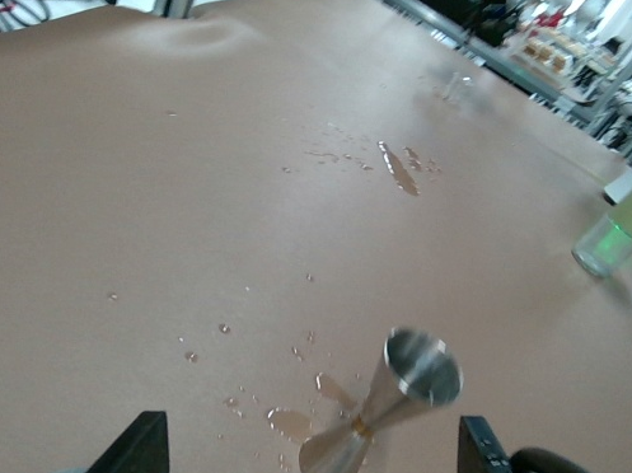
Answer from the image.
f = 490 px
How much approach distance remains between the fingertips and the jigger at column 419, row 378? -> 10.0 centimetres
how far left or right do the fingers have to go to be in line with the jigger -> 5.0 centimetres right
